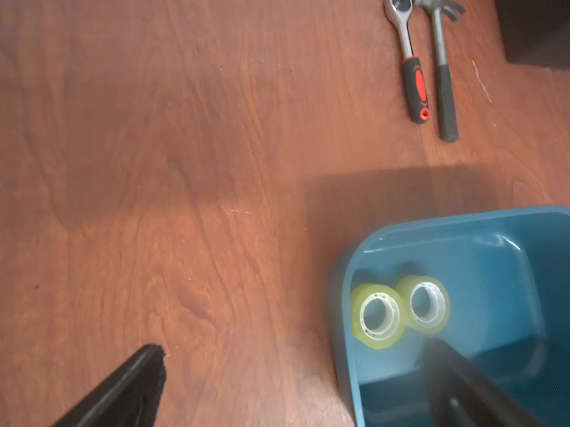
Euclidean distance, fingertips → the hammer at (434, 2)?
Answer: 37.6cm.
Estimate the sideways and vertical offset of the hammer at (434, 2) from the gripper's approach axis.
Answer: Right by 15.9cm, up by 12.9cm.
